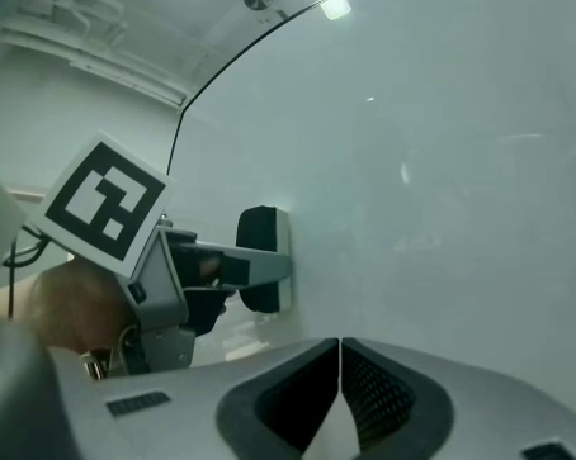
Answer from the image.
distance from camera to the spot at pixel (459, 283) in meters? Answer: 0.099
Find the depth of the spot at pixel (434, 176). I need it in meters. Answer: 0.121
Could you estimate how far the spot at pixel (249, 218) is from the camera in meters? Answer: 0.217
Please tell me the depth of the spot at pixel (196, 167) as seen from the camera. I need it in meters. Answer: 0.409
How far does the camera sit from the spot at pixel (494, 346) in meters? Answer: 0.072
Between the spot at pixel (331, 204) and the spot at pixel (229, 317), what's closest to the camera? Answer: spot at pixel (331, 204)
Any idea how far the spot at pixel (494, 346) is from the spot at pixel (249, 218) in meters? Answer: 0.256
